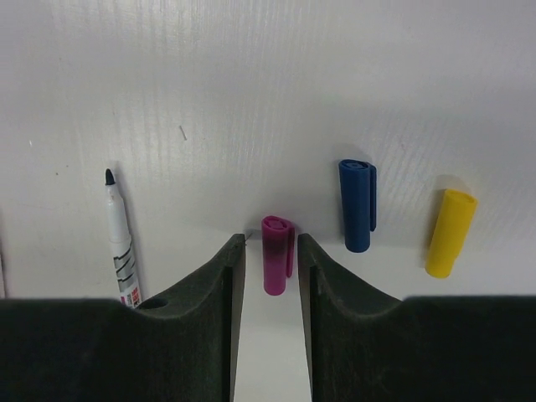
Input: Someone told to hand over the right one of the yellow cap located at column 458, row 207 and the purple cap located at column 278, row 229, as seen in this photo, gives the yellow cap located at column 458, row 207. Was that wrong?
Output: no
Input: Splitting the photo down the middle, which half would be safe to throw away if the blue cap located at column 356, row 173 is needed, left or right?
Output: left
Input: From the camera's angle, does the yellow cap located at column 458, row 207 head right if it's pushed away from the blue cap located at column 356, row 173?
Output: yes
